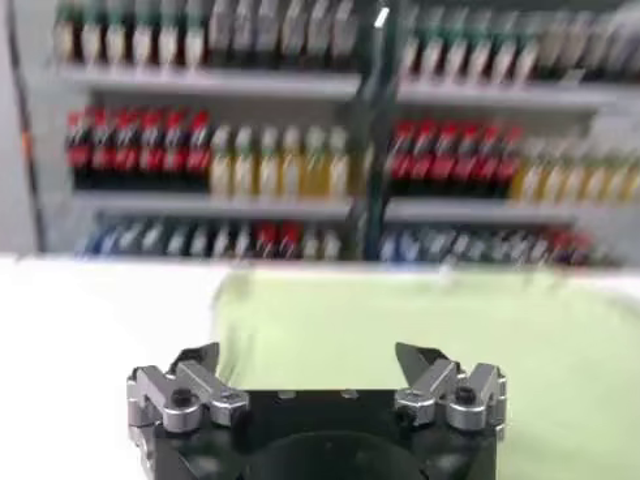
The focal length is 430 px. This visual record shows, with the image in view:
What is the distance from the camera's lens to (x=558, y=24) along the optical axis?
4.083ft

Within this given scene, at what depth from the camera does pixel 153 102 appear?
4.031ft

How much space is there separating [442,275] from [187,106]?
40.47 inches

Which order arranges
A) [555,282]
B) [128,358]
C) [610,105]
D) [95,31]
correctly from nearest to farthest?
[128,358], [555,282], [95,31], [610,105]

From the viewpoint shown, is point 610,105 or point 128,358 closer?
point 128,358

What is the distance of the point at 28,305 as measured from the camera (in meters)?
0.392

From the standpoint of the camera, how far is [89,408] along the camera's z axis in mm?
287

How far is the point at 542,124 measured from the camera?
1359mm

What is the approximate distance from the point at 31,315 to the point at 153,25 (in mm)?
988

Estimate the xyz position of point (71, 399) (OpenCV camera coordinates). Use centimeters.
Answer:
(-18.0, 11.5, 29.3)

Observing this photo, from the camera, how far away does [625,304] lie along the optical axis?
0.443 m

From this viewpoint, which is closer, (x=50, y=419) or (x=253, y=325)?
(x=50, y=419)

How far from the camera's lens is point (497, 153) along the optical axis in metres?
1.307

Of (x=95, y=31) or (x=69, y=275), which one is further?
(x=95, y=31)

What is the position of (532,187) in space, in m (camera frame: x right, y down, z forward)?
(0.628, -0.156, 1.335)

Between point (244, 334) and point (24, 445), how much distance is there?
174mm

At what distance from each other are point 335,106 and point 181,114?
45.8 cm

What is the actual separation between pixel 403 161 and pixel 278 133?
0.381 metres

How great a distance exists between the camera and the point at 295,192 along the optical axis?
1284 millimetres

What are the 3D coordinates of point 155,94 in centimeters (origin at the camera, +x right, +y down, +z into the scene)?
(-48.0, -42.4, 122.2)

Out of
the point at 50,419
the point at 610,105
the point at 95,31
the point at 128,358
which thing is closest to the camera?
the point at 50,419

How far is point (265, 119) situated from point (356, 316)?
1.009 meters

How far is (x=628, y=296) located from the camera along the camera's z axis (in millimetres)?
458
